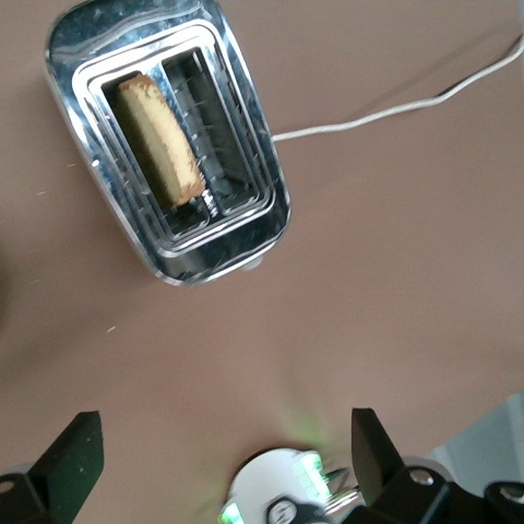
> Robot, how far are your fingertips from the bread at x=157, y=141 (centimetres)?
My estimate: 22.6 cm.
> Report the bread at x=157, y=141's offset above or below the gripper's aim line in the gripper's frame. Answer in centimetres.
You'd move 13.3 cm up.
